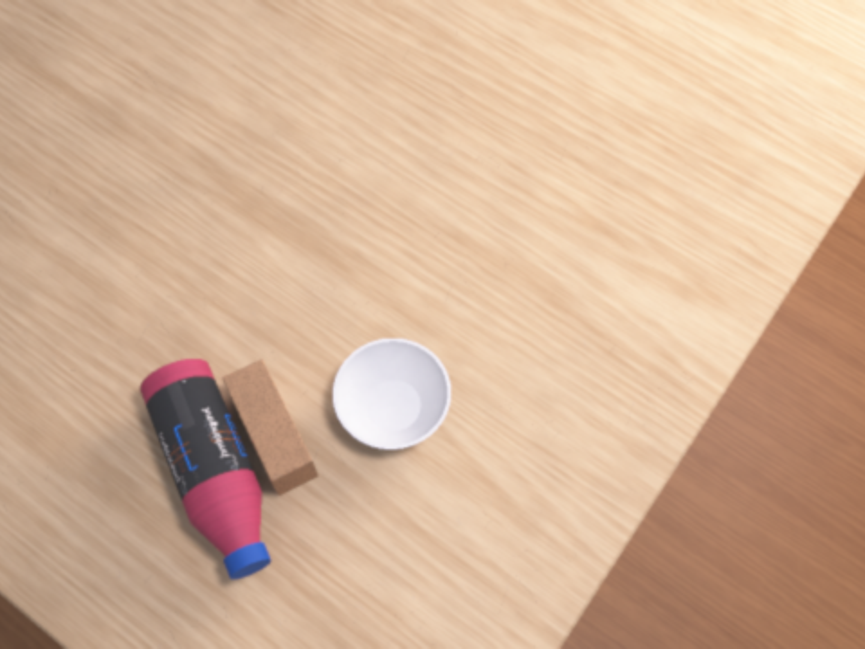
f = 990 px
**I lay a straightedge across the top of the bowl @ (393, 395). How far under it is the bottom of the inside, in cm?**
2.9

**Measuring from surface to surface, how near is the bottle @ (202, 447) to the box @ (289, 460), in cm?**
0.5

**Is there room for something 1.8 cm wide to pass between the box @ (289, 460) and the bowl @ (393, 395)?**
yes

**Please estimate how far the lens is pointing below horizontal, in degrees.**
66

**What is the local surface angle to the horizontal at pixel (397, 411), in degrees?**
0

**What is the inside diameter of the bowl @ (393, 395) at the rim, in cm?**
8.3

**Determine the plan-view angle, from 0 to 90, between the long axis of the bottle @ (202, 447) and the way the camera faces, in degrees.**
26

